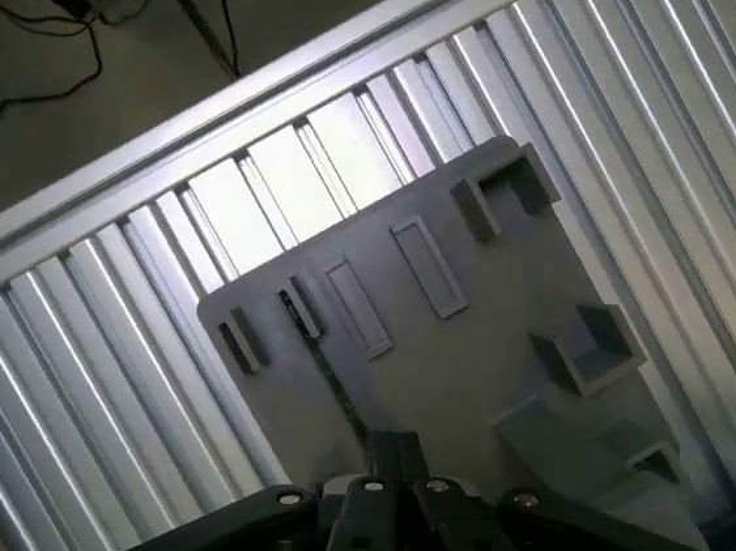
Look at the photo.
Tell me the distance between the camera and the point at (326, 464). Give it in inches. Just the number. 11.5
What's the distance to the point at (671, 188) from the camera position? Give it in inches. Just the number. 12.1
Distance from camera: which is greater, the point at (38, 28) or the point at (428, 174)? point at (38, 28)
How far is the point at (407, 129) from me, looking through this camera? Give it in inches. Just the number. 11.9
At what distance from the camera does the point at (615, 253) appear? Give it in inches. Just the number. 12.0
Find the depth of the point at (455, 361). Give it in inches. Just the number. 11.5
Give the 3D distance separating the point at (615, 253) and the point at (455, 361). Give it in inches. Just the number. 4.5
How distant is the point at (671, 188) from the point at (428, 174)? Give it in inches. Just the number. 5.7
